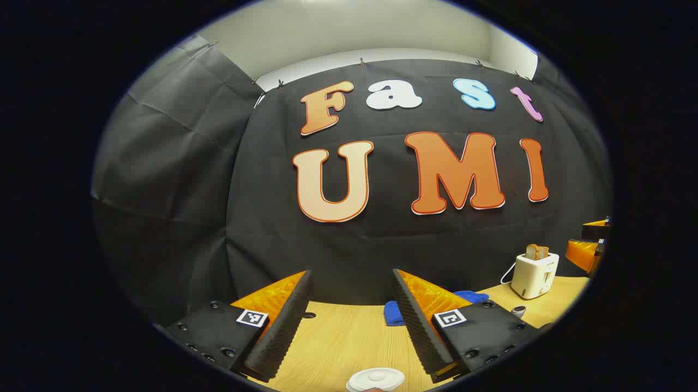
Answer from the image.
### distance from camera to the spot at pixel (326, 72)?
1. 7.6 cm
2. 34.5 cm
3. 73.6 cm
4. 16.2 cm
3. 73.6 cm

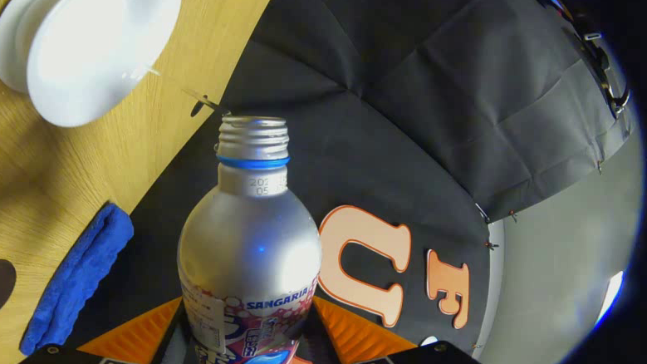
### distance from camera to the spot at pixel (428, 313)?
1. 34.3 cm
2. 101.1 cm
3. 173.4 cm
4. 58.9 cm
4. 58.9 cm

